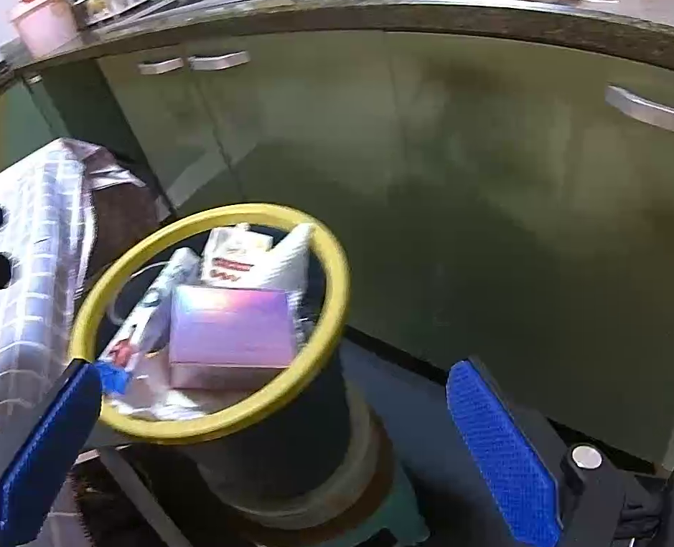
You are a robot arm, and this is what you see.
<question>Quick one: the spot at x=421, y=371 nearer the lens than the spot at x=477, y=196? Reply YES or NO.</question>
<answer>NO</answer>
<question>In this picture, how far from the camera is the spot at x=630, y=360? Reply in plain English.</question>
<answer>The camera sees the spot at x=630, y=360 at a depth of 20.7 in.</answer>
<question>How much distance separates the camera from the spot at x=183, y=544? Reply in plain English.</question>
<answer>The range from the camera to the spot at x=183, y=544 is 22.2 in.</answer>
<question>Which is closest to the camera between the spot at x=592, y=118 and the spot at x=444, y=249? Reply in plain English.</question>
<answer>Comparing the spot at x=592, y=118 with the spot at x=444, y=249, the nearer to the camera is the spot at x=592, y=118.</answer>
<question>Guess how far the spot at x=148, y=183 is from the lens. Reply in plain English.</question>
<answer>The distance between the lens and the spot at x=148, y=183 is 47.7 in.</answer>
